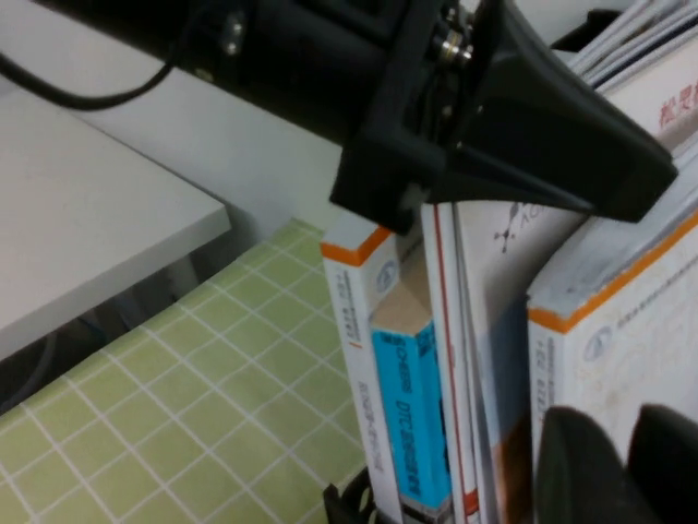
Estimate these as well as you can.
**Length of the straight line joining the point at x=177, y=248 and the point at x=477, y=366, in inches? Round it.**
21 in

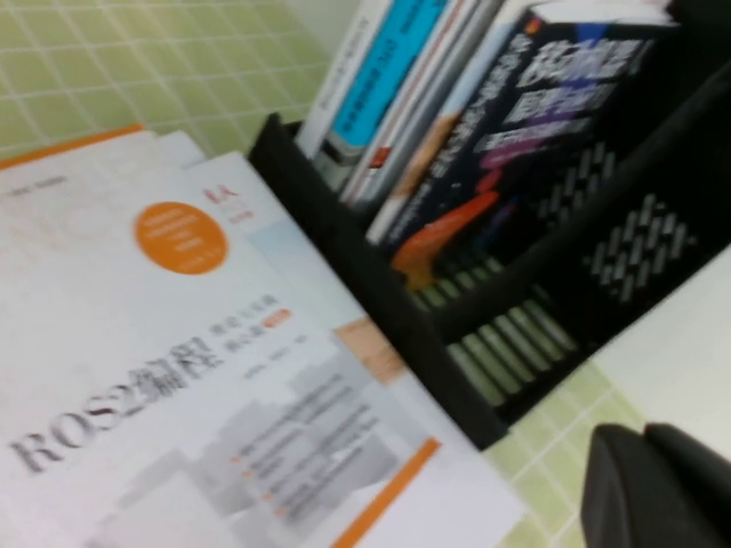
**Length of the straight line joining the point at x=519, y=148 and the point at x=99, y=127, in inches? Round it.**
12 in

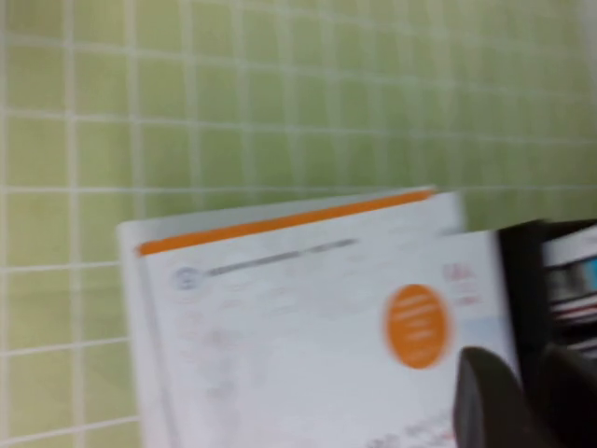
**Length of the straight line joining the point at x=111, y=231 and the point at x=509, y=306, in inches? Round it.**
11 in

